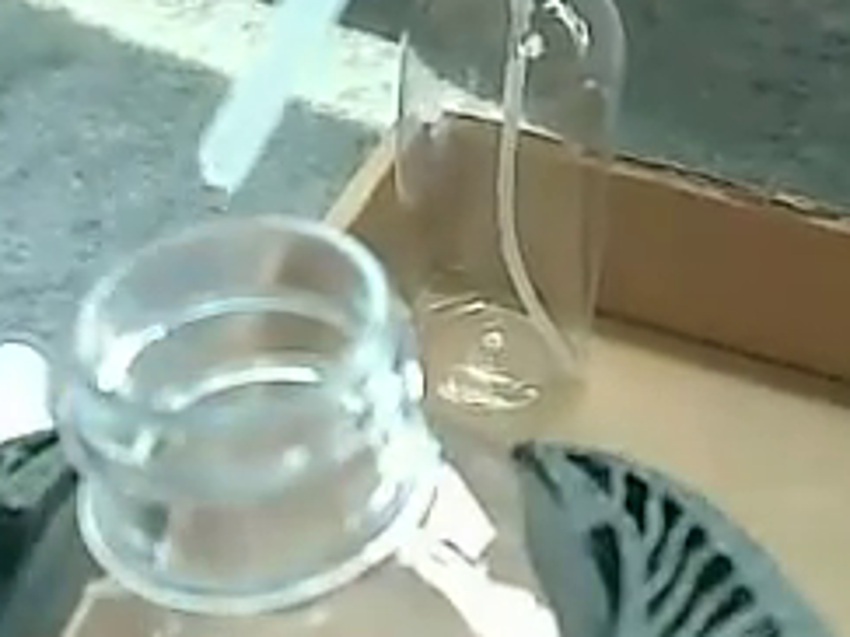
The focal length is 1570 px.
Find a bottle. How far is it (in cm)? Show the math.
Position in the image: (515, 47)
Edges: (408, 30), (624, 54)
Span in pixels = √((624 - 408)² + (54 - 30)²) = 217 px
True span ≈ 3.9 cm
Distance from the camera = focal length · true span / span in pixels = 1570 · 3.9 / 217 = 28.2 cm
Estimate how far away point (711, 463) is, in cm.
31.3
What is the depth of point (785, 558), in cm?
29.5
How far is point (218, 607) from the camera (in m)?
0.099
